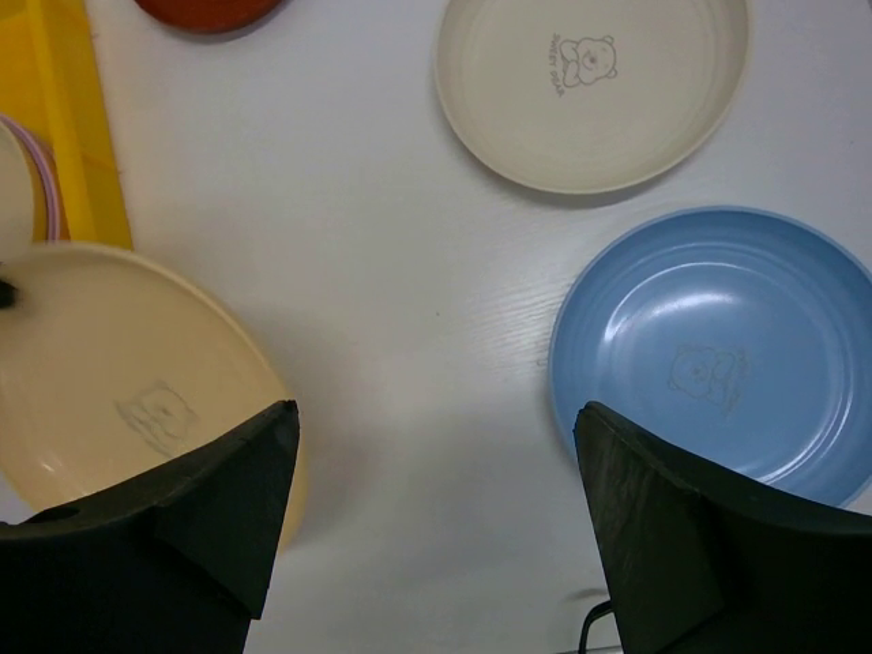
Is the gripper located right or left of the tan plate at pixel [128, 368] in the camera view? right
Determine whether the gripper lies to the right or left of the cream plate at pixel [574, 96] in image coordinates. left
Please say whether the blue plate at pixel [718, 323] appears left or right of the cream plate at pixel [574, 96] in the photo. right
